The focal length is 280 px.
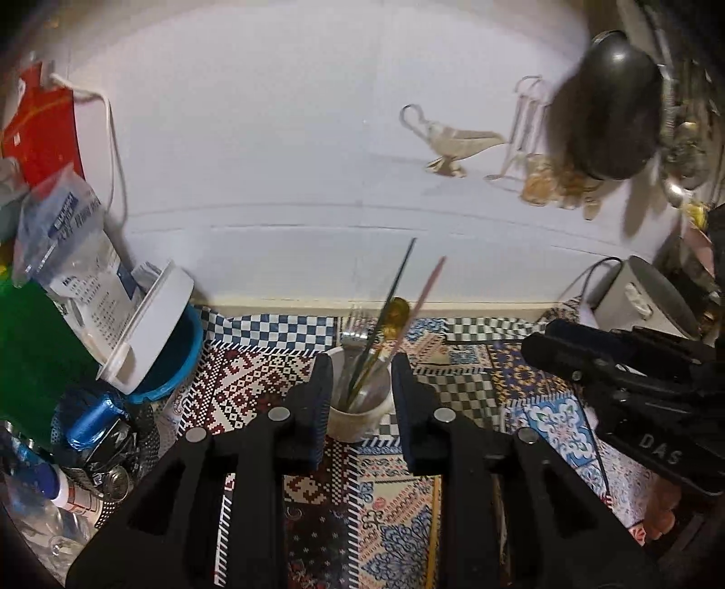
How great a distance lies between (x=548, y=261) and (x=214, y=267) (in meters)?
0.539

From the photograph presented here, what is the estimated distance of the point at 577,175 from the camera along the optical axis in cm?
29.4

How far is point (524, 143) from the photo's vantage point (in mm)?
271

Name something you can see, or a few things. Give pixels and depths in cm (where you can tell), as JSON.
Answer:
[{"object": "silver fork", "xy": [355, 333], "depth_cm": 30.2}, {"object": "patterned tablecloth", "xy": [254, 381], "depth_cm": 35.3}, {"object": "small white ceramic cup", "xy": [357, 410]}, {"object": "gold spoon", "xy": [395, 317], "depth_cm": 28.2}, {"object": "dark chopstick", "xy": [399, 277]}, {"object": "pink chopstick", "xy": [428, 283]}]

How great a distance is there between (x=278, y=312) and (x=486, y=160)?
0.363m

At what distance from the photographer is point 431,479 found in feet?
0.893

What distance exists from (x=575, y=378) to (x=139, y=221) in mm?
486

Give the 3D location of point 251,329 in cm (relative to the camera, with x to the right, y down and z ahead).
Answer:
(-17.0, 5.7, 40.0)

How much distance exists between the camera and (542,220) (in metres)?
0.349

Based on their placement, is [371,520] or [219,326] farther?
[219,326]

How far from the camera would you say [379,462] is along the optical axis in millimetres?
288

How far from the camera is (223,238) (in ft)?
1.110

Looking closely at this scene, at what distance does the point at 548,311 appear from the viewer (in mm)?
463

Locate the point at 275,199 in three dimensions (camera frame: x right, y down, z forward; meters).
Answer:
(-0.105, -0.111, 0.310)

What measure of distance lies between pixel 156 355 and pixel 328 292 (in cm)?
26.0

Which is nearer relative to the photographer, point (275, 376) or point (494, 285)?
point (275, 376)

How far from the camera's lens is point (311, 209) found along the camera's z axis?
324 millimetres
